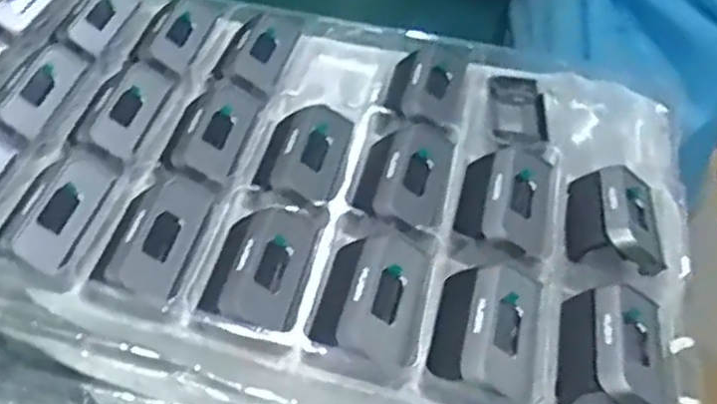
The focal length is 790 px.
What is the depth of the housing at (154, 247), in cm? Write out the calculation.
Opposite edges: (185, 177), (130, 293)
Actual span ≈ 6.8 cm
Span in the image = sqrt((185 - 130)^2 + (293 - 177)^2) = 128 px
Distance from the camera = focal length * actual span / span in the image = 790 * 6.8 / 128 = 42.0 cm
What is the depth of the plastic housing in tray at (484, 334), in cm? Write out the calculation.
Opposite edges: (501, 265), (501, 396)
Actual span ≈ 6.5 cm
Span in the image = 396 - 265 = 131 px
Distance from the camera = focal length * actual span / span in the image = 790 * 6.5 / 131 = 39.2 cm
